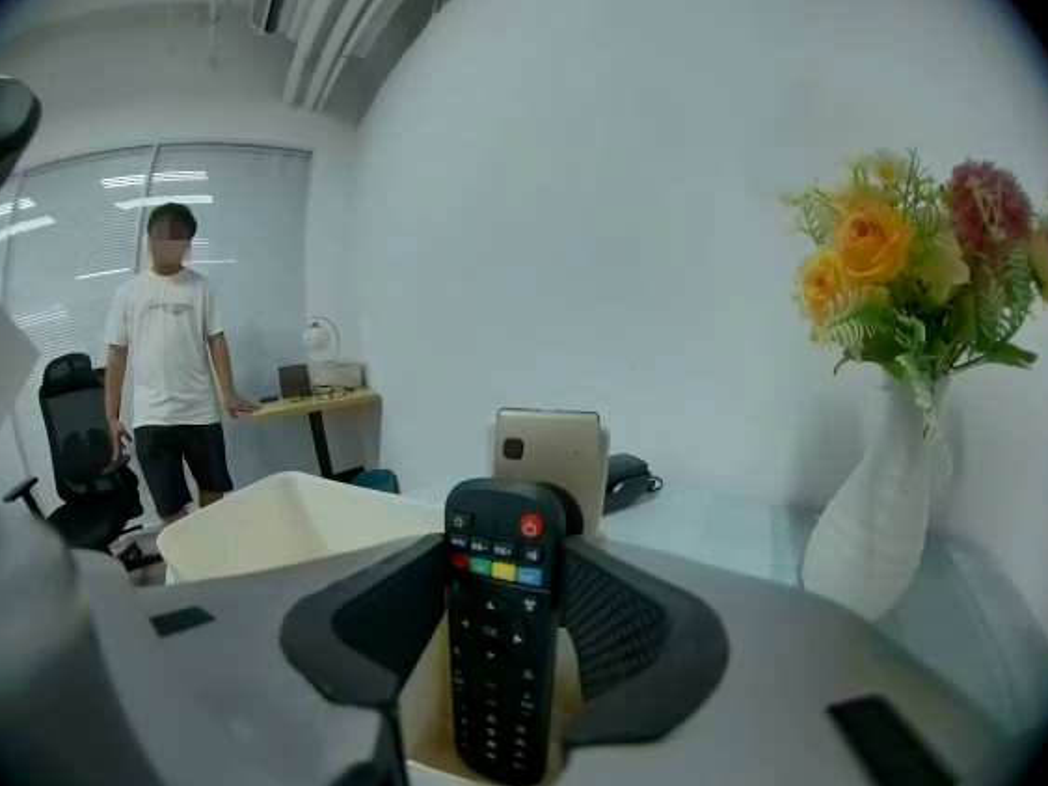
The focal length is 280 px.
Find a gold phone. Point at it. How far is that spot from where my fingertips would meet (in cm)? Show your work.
Where the fingertips would meet: pixel (488, 526), depth: about 10.7 cm
Gold phone: pixel (550, 447), depth: about 10.9 cm
Ahead = object depth - fingertip depth = 10.9 - 10.7 = 0.2 cm
Right of the fingertips: about 2.5 cm
Down from the fingertips: about -3.2 cm
Straight-line distance = sqrt(ahead^2 + right^2 + down^2) = sqrt(0.2^2 + 2.5^2 + (-3.2)^2) = 4.1 cm
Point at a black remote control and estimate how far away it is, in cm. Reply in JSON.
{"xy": [503, 656], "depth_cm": 9.4}
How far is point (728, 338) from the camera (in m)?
0.33
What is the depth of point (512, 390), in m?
0.66
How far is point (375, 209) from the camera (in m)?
1.15
